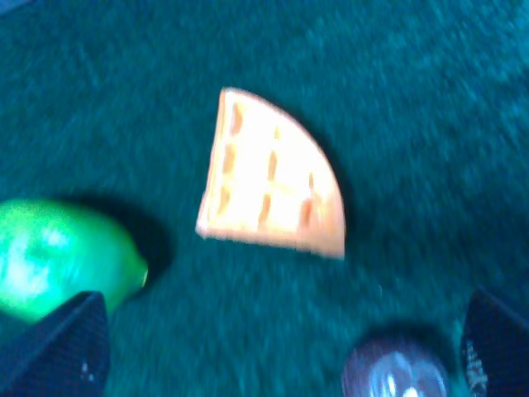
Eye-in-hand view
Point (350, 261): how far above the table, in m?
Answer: 0.000 m.
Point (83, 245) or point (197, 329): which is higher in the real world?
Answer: Point (83, 245).
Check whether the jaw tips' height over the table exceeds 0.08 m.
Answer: Yes.
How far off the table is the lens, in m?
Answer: 0.304 m.
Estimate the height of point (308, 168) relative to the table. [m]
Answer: 0.023 m.
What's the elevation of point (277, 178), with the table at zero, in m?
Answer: 0.021 m.
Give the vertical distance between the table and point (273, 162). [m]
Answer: 0.021 m.
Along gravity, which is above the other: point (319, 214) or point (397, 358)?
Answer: Point (397, 358).
